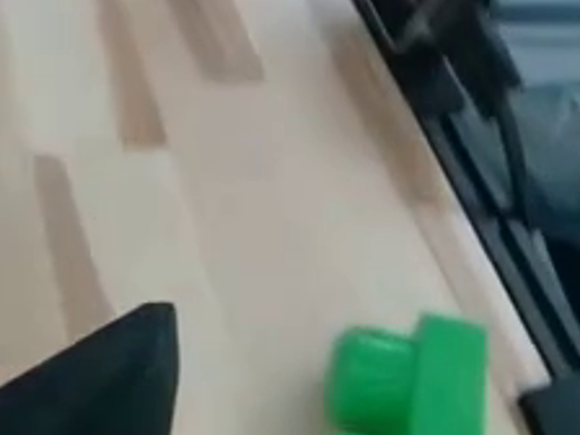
**What's the distance to point (x=490, y=89) from the camera position? Tell me briefly.**
Around 30.0 cm.

**How far off is point (x=24, y=11) from whoever took this picture? Tell me briefly.**
29.7 cm or so.

**From this vantage point, how far off is point (x=319, y=363)? Tell me briefly.**
24.7 cm, roughly.

**I'd like to know which is nearer the camera: point (x=480, y=156) or point (x=309, y=296). Tell me briefly.**
Point (x=309, y=296), I think.

**Could you check if point (x=216, y=216) is closer to the camera than 40 cm? (Y/N)**
Y

**Please determine how far apart point (x=309, y=296) and point (x=154, y=172) are. Answer in a sentence.**
It comes to 6.4 cm.

